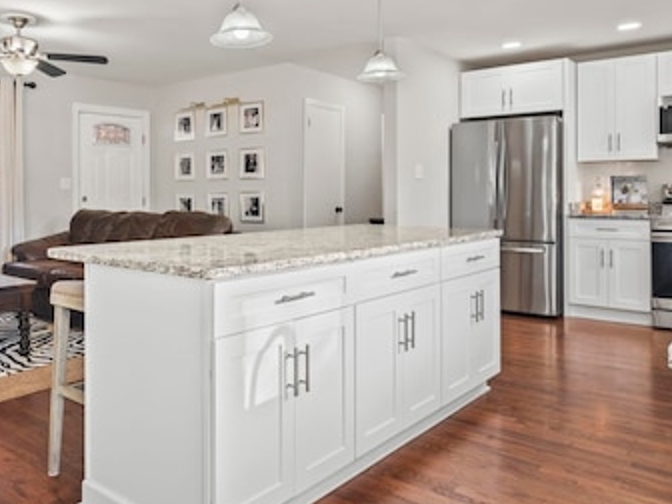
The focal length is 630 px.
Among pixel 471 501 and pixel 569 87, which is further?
pixel 569 87

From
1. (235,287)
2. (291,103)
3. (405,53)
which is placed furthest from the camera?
(291,103)

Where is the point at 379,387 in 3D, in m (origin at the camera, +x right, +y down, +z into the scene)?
(0.15, 0.52, 2.58)

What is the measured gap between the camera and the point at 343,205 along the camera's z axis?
689cm

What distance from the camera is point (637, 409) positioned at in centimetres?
352

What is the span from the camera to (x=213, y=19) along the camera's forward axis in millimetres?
4299

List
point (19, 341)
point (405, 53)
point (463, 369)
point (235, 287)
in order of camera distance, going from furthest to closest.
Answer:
point (405, 53)
point (19, 341)
point (463, 369)
point (235, 287)

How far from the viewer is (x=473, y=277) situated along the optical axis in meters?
3.34

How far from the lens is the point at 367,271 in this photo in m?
2.45

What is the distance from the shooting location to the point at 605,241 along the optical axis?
18.4 feet

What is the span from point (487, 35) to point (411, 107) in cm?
80

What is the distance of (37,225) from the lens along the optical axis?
19.3 ft

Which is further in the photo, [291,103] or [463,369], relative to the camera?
[291,103]

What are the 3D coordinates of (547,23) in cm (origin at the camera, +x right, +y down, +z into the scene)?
(154, -172, 485)

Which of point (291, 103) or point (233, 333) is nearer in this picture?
point (233, 333)

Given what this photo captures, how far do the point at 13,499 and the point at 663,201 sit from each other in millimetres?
5463

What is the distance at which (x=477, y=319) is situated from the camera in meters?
3.44

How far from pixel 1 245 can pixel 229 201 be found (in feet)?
7.64

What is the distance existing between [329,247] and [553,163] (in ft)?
12.2

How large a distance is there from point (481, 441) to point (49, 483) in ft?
6.02

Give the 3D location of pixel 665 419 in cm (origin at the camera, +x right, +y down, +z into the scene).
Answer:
(152, 77, 339)

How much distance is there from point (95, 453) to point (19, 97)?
4500 millimetres

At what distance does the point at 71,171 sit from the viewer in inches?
241
